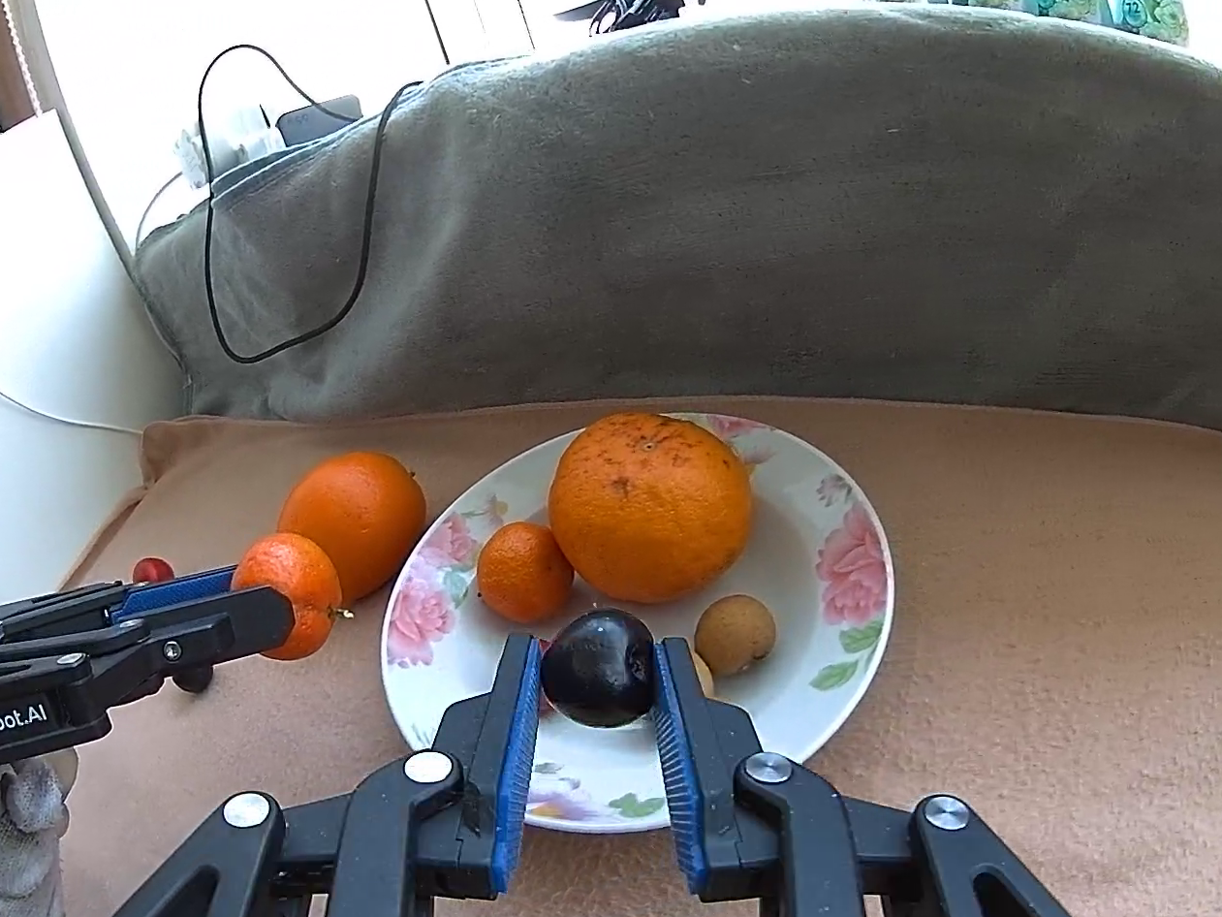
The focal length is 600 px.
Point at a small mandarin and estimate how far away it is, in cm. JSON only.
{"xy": [524, 571], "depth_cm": 21.2}
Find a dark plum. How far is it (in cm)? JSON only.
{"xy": [598, 669], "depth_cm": 11.3}
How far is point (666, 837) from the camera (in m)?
0.156
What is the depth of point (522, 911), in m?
0.147
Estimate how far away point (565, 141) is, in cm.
20.7
